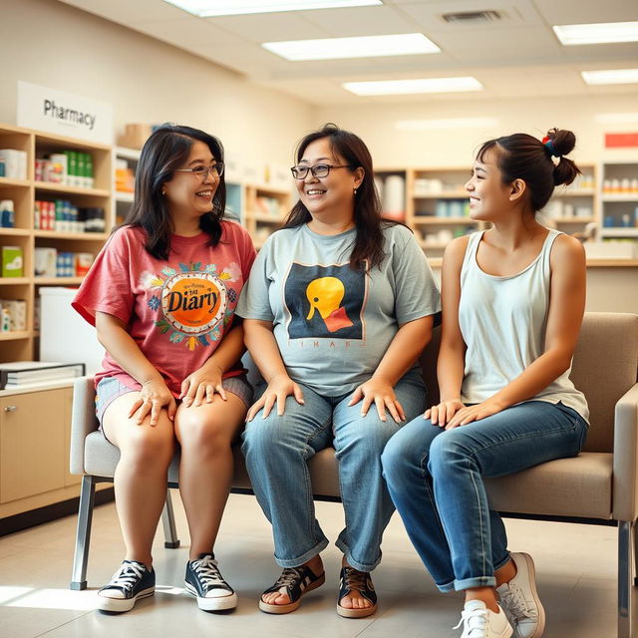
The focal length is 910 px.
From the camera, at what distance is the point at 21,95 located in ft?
15.1

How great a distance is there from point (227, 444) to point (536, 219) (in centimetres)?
103

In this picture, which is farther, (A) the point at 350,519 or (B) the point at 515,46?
(B) the point at 515,46

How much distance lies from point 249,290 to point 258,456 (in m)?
0.56

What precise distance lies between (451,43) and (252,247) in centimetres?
418

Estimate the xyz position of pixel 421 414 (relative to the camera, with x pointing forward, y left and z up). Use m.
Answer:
(2.51, -0.28, -0.26)

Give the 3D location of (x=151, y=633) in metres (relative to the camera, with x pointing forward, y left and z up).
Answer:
(2.26, 0.42, -0.78)

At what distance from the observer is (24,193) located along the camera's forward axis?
4.43 m

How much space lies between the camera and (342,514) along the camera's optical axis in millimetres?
3523

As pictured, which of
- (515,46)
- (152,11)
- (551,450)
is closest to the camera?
(551,450)

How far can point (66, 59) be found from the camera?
561 centimetres

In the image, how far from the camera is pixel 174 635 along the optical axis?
2.26 m

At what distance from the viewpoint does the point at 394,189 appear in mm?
9000

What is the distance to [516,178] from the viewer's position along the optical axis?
2381 mm

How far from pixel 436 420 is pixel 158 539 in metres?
1.35

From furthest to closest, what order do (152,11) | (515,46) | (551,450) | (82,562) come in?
(515,46)
(152,11)
(82,562)
(551,450)

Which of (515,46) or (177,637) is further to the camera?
(515,46)

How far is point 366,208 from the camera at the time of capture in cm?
264

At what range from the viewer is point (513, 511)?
7.29 feet

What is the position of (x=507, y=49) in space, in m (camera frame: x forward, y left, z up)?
(6.65, -1.38, 1.97)

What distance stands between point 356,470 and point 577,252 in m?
0.79

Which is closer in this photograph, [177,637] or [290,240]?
[177,637]

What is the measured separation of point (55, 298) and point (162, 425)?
81.2 inches
